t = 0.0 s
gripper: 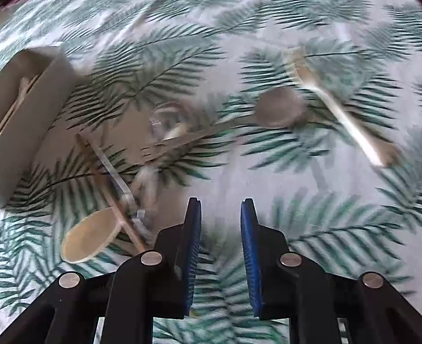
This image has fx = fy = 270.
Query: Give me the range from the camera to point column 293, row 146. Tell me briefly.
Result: It's roughly 22.1 cm from the lens.
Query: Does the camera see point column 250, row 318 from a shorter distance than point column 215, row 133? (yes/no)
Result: Yes.
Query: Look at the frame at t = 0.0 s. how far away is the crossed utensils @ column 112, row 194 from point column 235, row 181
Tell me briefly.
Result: About 10.6 cm.
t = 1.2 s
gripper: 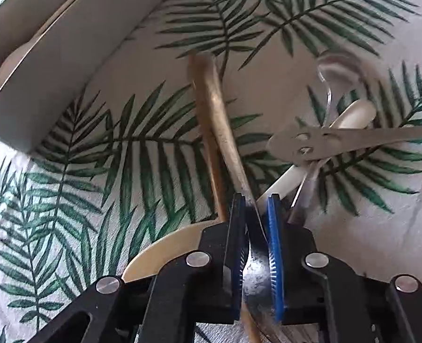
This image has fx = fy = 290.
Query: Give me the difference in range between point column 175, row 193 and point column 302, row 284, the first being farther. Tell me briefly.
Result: Point column 175, row 193 is farther by 7.4 cm.
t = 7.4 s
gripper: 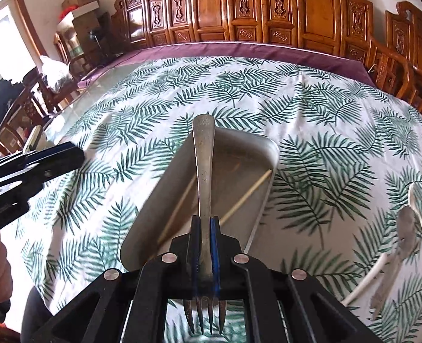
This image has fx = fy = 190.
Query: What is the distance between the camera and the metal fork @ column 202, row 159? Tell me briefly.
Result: That's 13.8 cm.
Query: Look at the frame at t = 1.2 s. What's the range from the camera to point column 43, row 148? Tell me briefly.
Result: Roughly 17.8 cm.
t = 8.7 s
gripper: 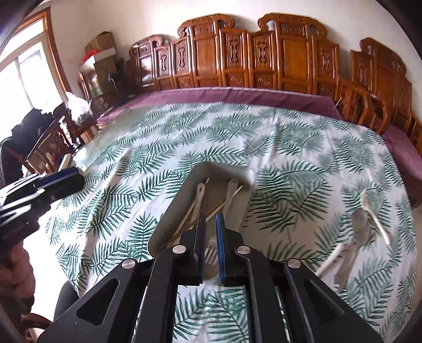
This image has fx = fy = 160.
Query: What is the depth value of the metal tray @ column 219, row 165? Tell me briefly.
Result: Approximately 32.1 cm.
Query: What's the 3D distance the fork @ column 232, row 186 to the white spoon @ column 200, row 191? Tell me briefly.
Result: About 6.7 cm, straight-line.
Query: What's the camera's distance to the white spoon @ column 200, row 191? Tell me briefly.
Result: About 33.0 cm from the camera.
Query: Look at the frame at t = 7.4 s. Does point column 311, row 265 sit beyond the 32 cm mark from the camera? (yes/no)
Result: No.
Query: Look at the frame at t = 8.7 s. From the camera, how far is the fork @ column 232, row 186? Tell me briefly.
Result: Around 32.8 cm.
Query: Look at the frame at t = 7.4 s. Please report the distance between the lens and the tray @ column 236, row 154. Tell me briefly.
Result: 27.0 cm from the camera.
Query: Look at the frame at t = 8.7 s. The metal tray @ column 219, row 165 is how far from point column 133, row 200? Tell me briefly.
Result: 22.0 cm or so.
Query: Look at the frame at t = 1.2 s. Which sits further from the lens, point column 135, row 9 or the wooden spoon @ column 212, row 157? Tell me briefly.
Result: Probably point column 135, row 9.
